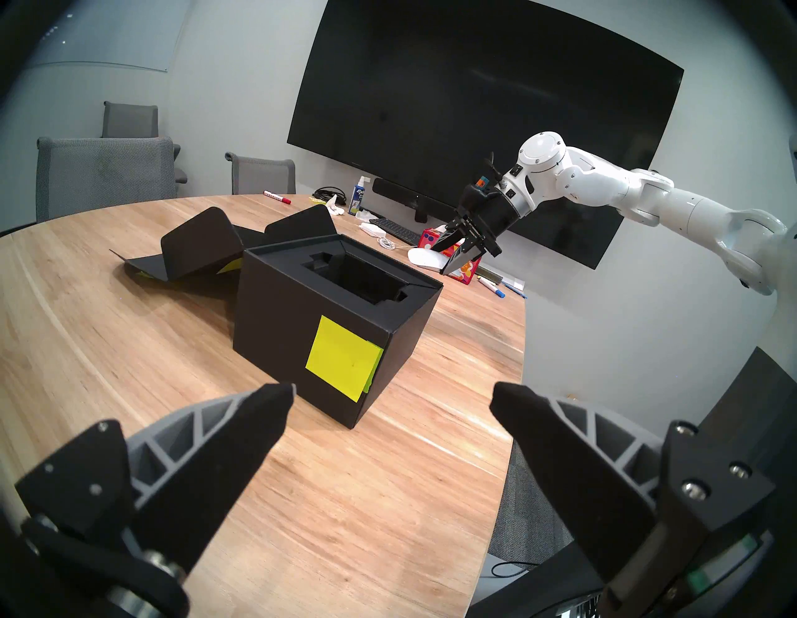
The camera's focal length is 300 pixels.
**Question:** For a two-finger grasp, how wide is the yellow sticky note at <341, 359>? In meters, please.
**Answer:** 0.082 m, roughly.

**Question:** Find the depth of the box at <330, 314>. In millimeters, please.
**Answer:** I'd estimate 337 mm.

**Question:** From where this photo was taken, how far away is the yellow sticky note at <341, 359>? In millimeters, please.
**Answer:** Looks like 354 mm.

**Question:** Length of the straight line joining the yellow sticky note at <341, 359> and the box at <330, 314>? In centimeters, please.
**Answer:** About 5.7 cm.

